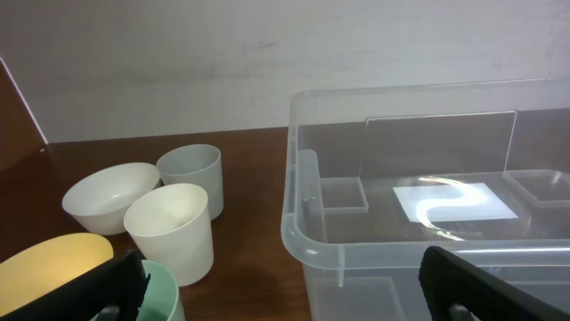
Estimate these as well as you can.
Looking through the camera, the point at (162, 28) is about 543 mm away.
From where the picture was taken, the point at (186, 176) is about 327 mm away.
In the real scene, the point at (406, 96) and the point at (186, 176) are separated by 277 mm, point to point.
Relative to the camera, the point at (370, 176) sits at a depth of 413 mm.
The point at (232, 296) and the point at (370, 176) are 242 mm apart.
